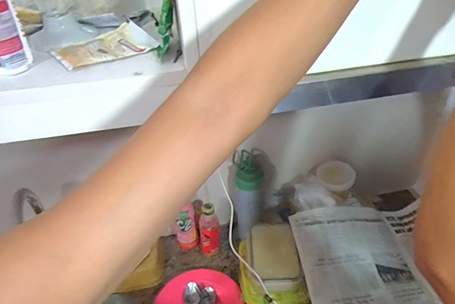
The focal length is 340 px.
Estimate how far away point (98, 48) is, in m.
0.450
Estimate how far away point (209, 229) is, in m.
0.899
